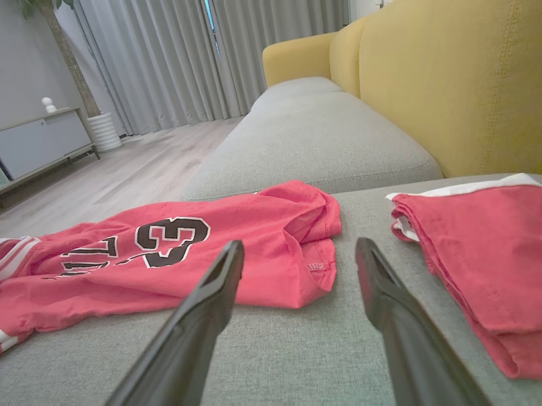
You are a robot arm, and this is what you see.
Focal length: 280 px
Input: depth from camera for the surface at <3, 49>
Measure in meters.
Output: 2.41
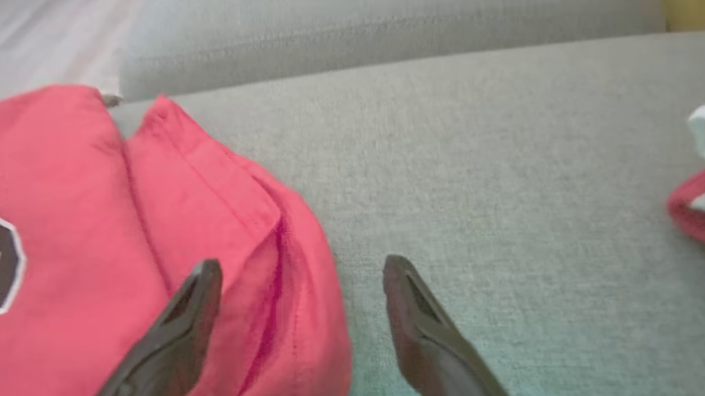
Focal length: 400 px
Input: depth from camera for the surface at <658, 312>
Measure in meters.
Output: 0.13
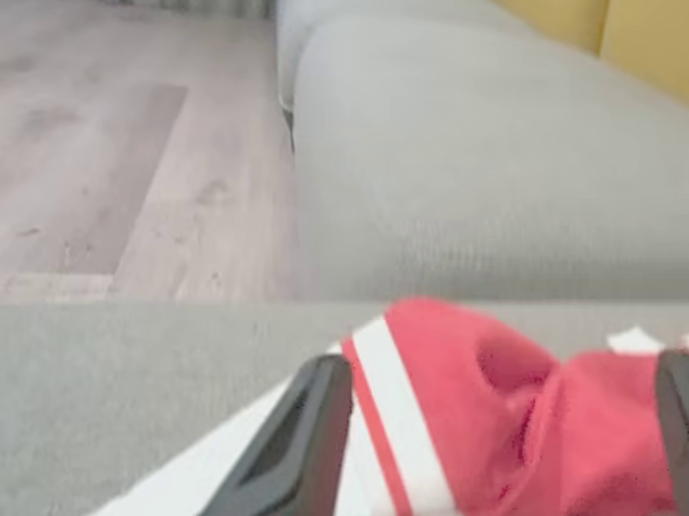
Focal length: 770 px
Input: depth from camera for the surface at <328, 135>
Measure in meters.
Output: 0.88
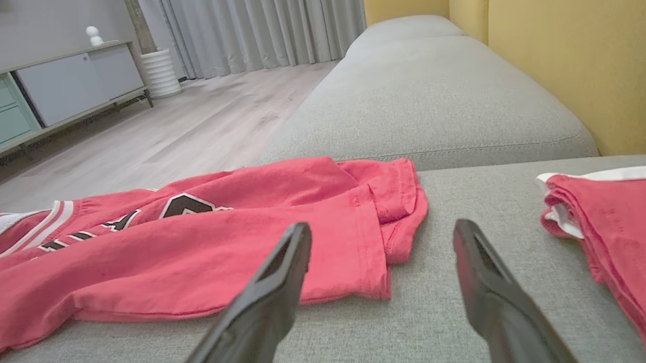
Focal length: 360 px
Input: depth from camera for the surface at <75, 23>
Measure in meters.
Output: 2.78
